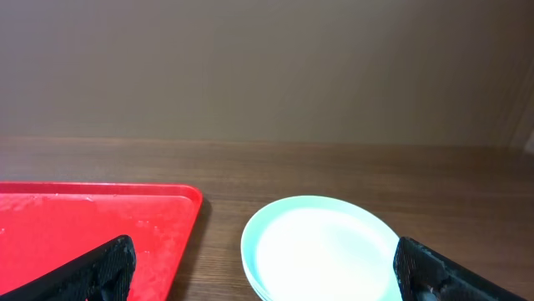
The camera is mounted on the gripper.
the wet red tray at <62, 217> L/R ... left
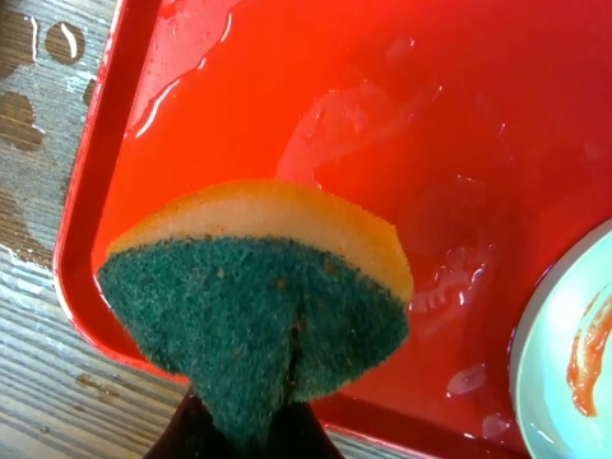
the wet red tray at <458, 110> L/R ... right
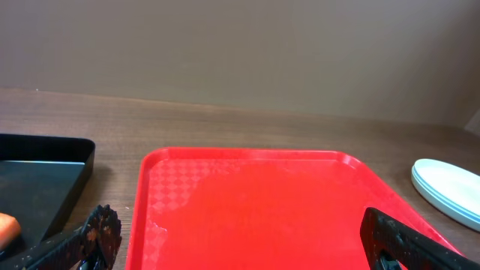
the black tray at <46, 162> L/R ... left
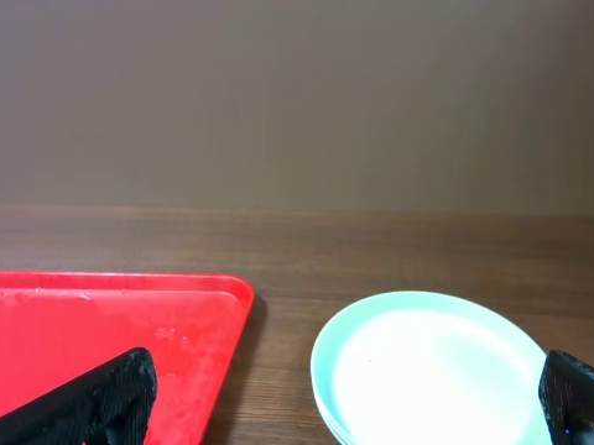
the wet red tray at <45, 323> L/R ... left
